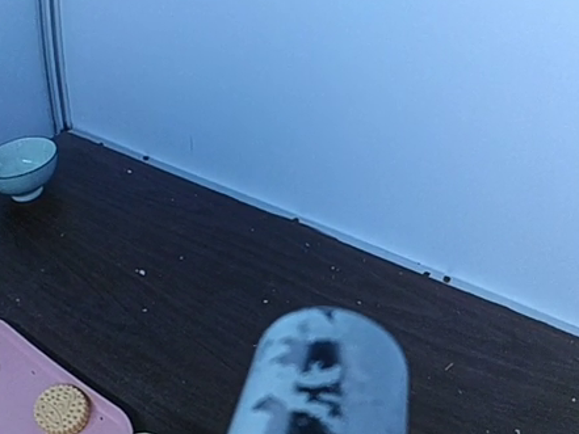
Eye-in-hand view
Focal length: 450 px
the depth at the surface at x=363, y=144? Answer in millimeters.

About 500mm

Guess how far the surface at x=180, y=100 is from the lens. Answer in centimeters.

About 59cm

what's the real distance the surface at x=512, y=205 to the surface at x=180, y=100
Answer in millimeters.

About 448mm

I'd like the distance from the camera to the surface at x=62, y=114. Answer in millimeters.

About 728mm

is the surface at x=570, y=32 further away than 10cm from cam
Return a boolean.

True

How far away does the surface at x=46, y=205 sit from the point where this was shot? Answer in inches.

About 21in

